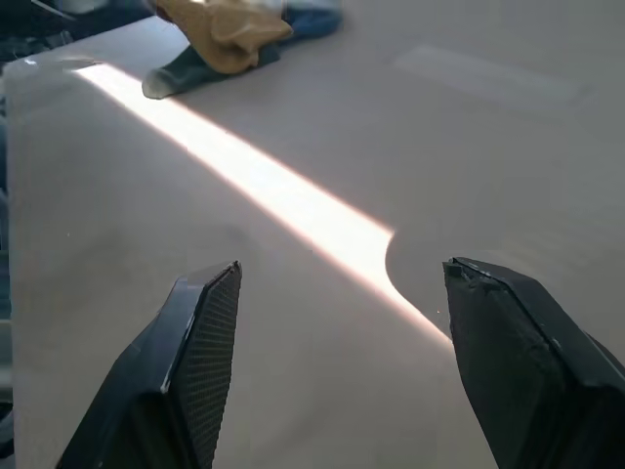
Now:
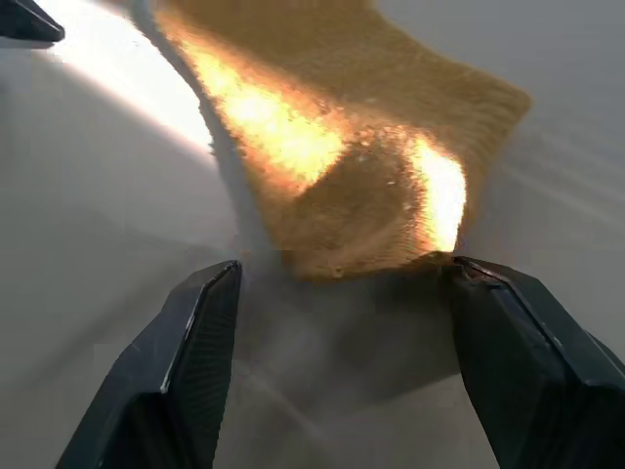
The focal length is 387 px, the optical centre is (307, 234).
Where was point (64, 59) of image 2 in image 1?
[230, 176]
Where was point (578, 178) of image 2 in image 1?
[516, 263]
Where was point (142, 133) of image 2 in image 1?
[267, 219]
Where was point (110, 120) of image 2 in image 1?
[251, 211]
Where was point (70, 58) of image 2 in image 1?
[233, 175]
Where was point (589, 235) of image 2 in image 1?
hidden
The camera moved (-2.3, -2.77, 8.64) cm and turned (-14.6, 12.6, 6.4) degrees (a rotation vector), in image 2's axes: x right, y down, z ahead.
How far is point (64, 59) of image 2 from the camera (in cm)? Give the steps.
In image 1: (230, 176)
Lens distortion: small
With the camera's turn undone = (230, 176) rotated by (14.6, -12.6, -6.4) degrees = (112, 75)
Disparity in x = 112 - 64 = 48 px
Pixels from centre = 112 - 307 = -195 px
Depth = (focal length · move right - pixels from centre · move ahead) / disparity = (387 · (-2.3) - (-195) · 8.64) / 48 = (-890.1 - (-1684.8)) / 48 = 794.7 / 48 = 16.6 cm
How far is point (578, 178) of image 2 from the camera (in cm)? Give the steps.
In image 1: (516, 263)
Lens distortion: small
With the camera's turn undone = (516, 263) rotated by (14.6, -12.6, -6.4) degrees = (415, 148)
Disparity in x = 415 - 578 = -163 px
Pixels from centre = 415 - 307 = 108 px
Depth = (focal length · move right - pixels from centre · move ahead) / disparity = (387 · (-2.3) - 108 · 8.64) / (-163) = (-890.1 - 933.12) / (-163) = -1823.22 / (-163) = 11.2 cm
